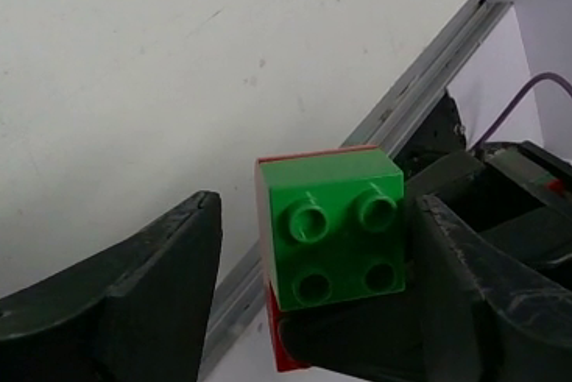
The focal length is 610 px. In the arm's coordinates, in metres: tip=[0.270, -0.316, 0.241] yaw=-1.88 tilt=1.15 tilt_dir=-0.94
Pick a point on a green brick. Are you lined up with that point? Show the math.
Green brick: pixel (328, 206)
Where the gripper would land, going straight down: (313, 207)
Error right in the image ≈ -0.004 m
Error up in the image ≈ 0.002 m
Image right, in the arm's axes = (cos(yaw), sin(yaw)) = (cos(-1.88), sin(-1.88)) = (-0.304, -0.953)
Image up, in the arm's axes = (-sin(yaw), cos(yaw)) = (0.953, -0.304)
Move = error right * image right + error up * image up = -0.004 * (-0.304, -0.953) + 0.002 * (0.953, -0.304) = (0.003, 0.003) m
New position = tip + move = (0.270, -0.316) + (0.003, 0.003) = (0.273, -0.313) m
Length of the move = sqrt(0.003^2 + 0.003^2) = 0.004 m
Lined up (within 0.02 m)? 0.004 < 0.02, so yes
